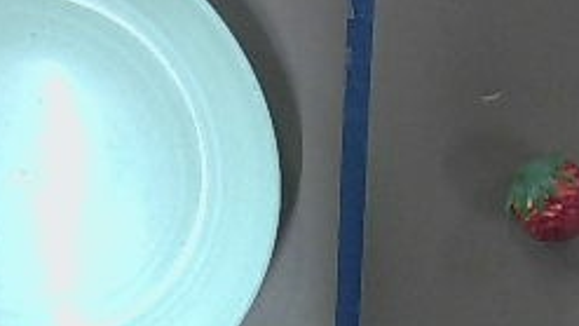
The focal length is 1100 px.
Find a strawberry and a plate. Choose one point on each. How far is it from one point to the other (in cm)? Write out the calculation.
Strawberry: at (554, 202), depth ~ 40.6 cm
Plate: at (8, 184), depth ~ 42.1 cm
Gap in the image plane ~ 20.7 cm
Depth gap = 42.1 - 40.6 = 1.5 cm
Distance = sqrt(gap in the image plane**2 + depth gap**2) = sqrt(20.7**2 + 1.5**2) = 20.8 cm
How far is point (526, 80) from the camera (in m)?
0.416
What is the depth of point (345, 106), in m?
0.418
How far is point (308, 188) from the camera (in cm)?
42.8
